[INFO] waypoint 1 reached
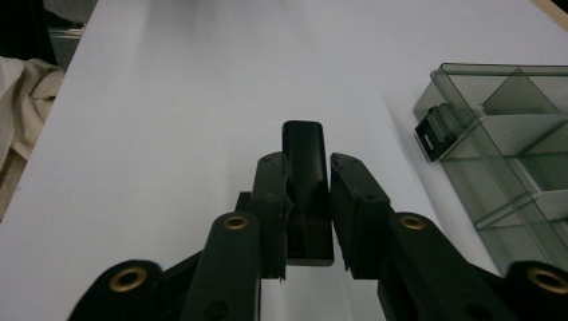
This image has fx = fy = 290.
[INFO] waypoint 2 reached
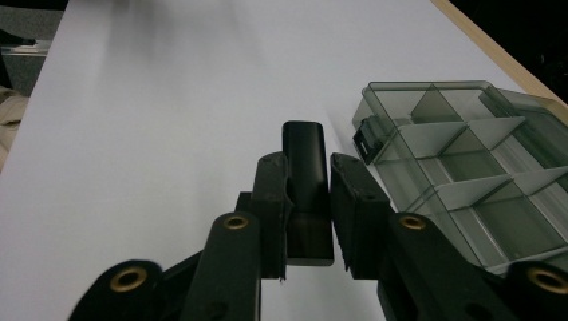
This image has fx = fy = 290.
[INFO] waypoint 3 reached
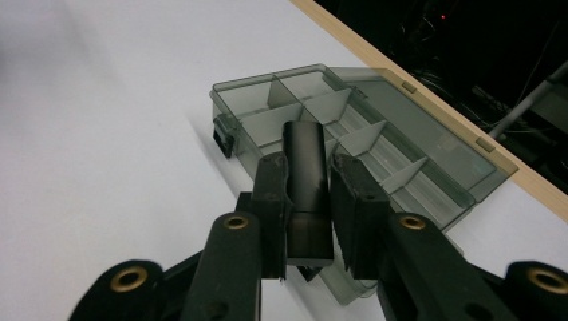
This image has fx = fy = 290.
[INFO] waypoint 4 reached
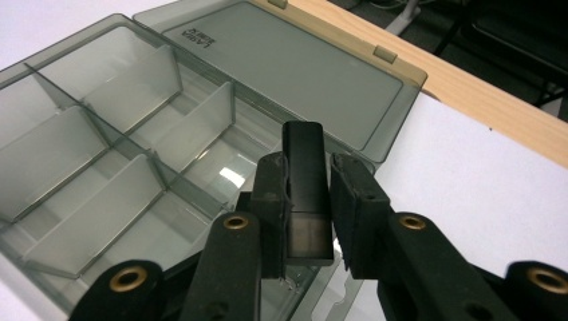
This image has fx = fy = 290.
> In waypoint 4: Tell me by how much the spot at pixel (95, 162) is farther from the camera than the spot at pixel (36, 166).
0.029 m.
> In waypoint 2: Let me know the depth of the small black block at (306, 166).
0.095 m.
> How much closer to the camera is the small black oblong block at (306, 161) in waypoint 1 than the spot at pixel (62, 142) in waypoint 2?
0.097 m.
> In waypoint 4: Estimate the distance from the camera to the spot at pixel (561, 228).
0.196 m.
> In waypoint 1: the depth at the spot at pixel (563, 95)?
0.224 m.
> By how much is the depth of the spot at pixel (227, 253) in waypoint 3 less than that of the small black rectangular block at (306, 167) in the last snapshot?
0.038 m.
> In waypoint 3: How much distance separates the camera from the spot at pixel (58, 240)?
0.181 m.
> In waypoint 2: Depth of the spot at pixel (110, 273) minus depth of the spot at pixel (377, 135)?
-0.150 m.
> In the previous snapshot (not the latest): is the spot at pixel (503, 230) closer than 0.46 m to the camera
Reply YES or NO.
YES.
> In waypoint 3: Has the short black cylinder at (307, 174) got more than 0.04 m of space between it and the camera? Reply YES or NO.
YES.
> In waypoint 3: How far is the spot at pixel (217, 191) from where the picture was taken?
0.228 m.
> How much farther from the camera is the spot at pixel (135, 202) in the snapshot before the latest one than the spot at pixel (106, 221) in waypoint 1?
0.064 m.
